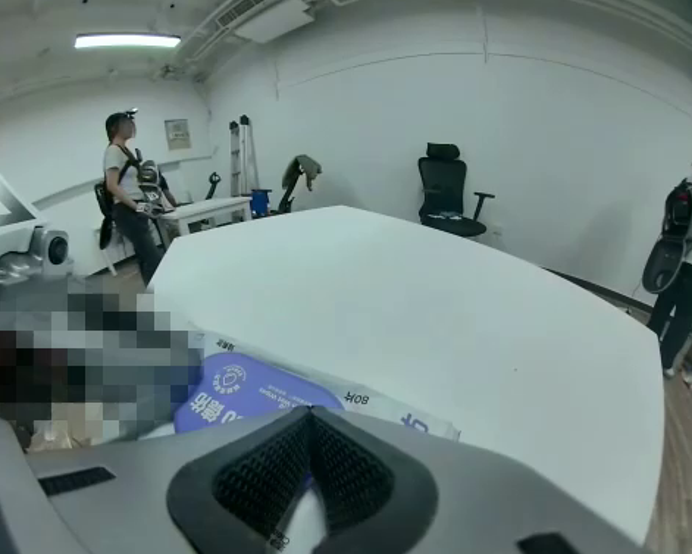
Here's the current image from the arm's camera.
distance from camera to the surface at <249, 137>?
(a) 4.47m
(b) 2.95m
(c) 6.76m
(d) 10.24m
b
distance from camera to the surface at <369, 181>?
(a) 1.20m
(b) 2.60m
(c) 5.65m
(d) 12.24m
b
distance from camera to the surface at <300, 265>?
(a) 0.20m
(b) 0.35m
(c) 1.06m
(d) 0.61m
b
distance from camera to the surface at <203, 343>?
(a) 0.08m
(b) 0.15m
b
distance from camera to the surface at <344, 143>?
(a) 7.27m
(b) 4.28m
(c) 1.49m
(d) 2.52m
d
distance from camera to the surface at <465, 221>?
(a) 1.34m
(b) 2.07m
b
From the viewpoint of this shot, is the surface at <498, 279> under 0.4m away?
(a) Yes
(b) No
a
